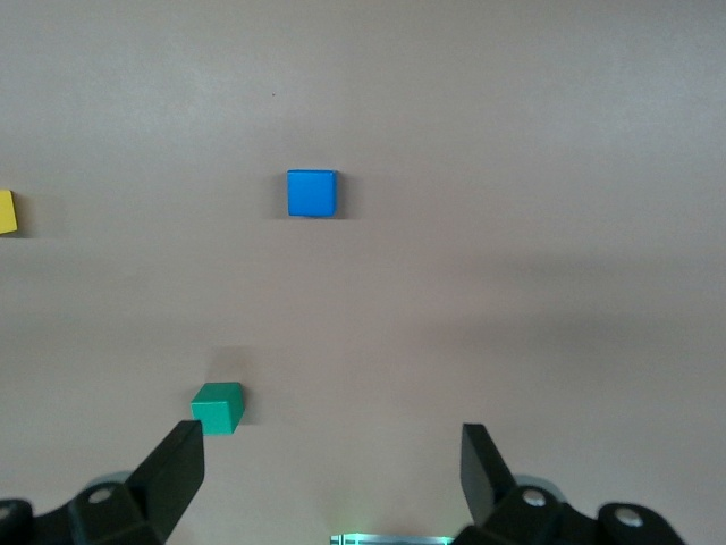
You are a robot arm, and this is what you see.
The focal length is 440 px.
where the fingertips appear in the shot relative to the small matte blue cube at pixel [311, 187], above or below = below
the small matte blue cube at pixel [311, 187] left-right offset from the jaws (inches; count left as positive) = +1.8
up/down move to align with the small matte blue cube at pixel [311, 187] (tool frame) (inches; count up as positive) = +4.6
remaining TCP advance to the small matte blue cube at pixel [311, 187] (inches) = 13.1
